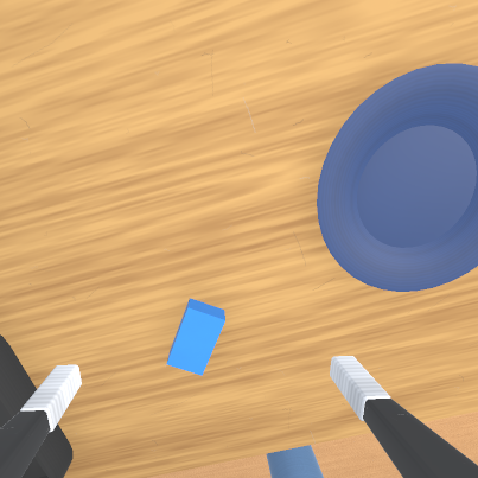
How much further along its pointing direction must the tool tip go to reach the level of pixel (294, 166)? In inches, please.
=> About 6.6 inches along the axis.
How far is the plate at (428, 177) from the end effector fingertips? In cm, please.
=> Around 25.6 centimetres, I'd say.
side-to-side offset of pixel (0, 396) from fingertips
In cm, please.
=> I'd say 18.5 centimetres to the left.
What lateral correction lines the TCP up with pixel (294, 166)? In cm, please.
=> 7.6 centimetres to the right, more or less.
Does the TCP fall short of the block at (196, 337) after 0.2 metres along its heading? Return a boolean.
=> False
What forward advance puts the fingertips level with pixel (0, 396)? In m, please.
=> Around 0.136 metres to go.
